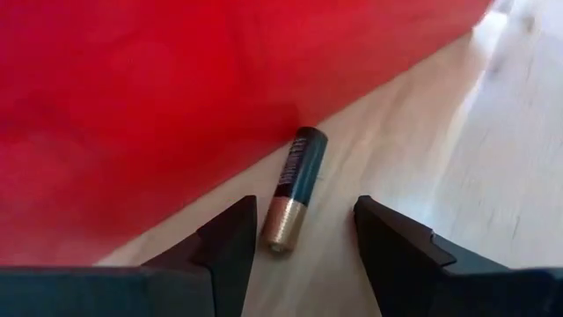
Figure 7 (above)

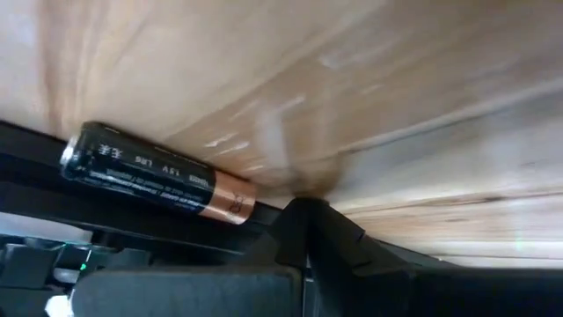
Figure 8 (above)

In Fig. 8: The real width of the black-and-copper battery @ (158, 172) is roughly 0.017 meters.
